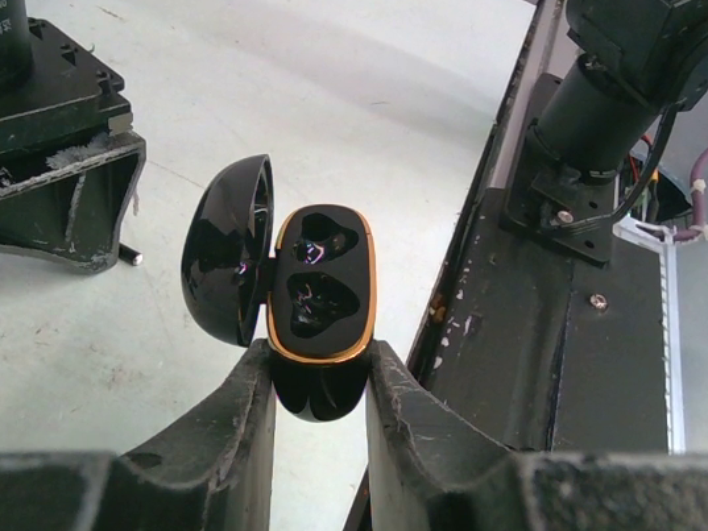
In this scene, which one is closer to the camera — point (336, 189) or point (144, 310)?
point (144, 310)

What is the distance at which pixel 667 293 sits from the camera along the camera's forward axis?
1.131 feet

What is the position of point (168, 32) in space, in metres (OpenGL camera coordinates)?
(-0.127, 0.159, -0.386)

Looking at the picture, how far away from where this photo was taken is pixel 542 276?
0.325 m

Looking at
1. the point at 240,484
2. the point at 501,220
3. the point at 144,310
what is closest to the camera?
the point at 240,484

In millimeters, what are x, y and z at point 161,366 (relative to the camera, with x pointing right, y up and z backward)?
(-80, -42, -231)

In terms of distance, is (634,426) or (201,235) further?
(634,426)

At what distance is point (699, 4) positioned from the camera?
0.279 metres

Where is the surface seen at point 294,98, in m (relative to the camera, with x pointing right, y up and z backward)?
(-0.040, 0.110, -0.377)

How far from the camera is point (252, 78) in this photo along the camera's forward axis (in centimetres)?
37.8

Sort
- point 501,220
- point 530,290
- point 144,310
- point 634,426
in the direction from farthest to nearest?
point 501,220 > point 530,290 > point 634,426 > point 144,310

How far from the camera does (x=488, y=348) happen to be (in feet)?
0.924

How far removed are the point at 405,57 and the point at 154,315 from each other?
0.997ft

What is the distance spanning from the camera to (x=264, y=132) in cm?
34.6

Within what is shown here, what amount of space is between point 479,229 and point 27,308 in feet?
0.785

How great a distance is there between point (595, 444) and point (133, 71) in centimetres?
33.1

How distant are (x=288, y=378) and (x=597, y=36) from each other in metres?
0.298

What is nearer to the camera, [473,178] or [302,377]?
[302,377]

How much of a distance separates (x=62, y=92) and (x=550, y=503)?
6.93 inches

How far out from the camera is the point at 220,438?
0.083m

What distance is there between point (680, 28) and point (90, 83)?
0.276 metres

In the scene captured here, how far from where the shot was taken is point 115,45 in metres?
0.360

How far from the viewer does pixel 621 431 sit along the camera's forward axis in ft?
0.880
